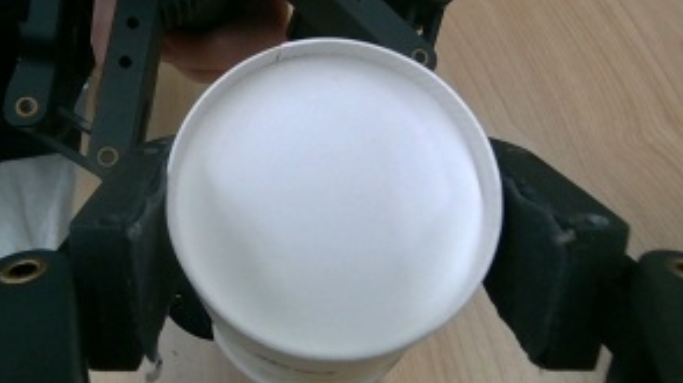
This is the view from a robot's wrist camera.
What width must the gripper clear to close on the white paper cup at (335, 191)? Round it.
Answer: Maybe 0.05 meters.
